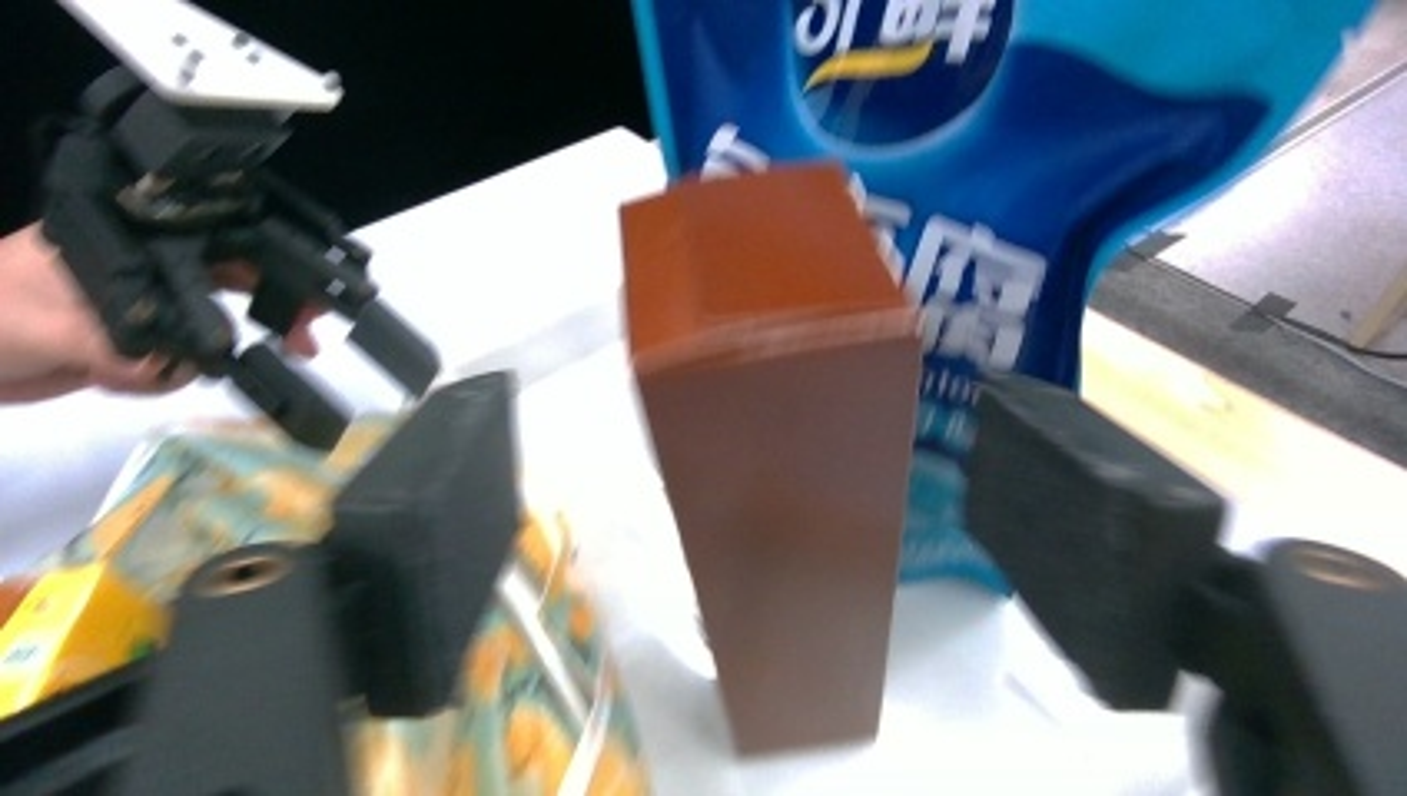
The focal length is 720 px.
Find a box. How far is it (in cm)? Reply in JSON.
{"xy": [771, 333], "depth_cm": 11.8}
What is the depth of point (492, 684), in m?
0.214
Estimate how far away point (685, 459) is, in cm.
13.4
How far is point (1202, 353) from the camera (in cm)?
130.6
